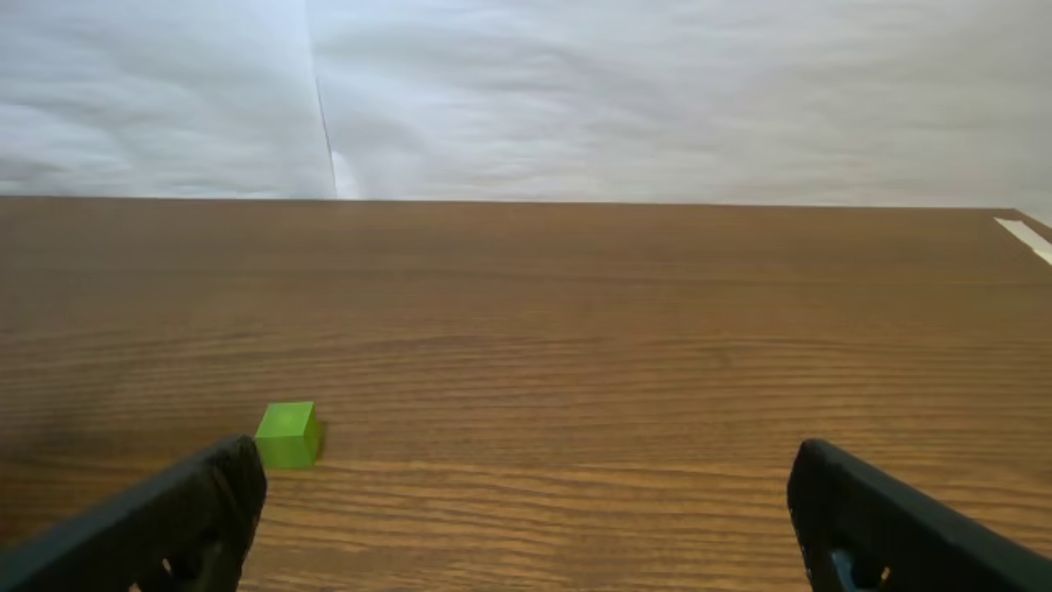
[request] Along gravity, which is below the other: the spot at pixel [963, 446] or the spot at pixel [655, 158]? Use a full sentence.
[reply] Of the spot at pixel [963, 446] and the spot at pixel [655, 158], the spot at pixel [963, 446] is lower.
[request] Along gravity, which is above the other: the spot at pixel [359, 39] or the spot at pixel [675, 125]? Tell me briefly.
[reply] The one that's higher is the spot at pixel [359, 39].
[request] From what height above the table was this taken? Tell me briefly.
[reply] The lens's height over the table is 0.249 meters.
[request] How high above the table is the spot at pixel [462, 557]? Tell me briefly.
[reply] The spot at pixel [462, 557] is 0.000 meters above the table.
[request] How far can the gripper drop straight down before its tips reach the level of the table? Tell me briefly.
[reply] The tool tip's height over the table is 0.171 meters.
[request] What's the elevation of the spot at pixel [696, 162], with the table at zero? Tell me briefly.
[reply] The spot at pixel [696, 162] is 0.051 meters above the table.
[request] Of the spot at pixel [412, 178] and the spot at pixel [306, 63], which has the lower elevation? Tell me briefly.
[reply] The one that's lower is the spot at pixel [412, 178].
